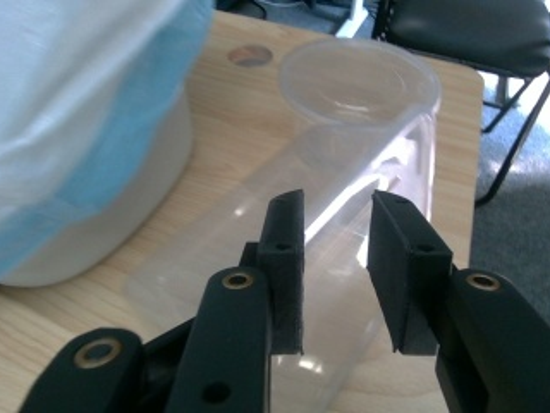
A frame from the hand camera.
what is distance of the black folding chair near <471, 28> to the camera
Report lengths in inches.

31.7 inches, roughly.

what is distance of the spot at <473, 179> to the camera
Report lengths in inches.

11.6 inches, roughly.

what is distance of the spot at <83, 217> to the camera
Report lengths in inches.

6.5 inches, roughly.

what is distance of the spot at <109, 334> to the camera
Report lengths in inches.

2.4 inches, roughly.

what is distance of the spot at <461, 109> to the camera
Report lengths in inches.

13.9 inches, roughly.

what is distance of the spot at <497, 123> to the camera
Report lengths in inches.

47.1 inches, roughly.

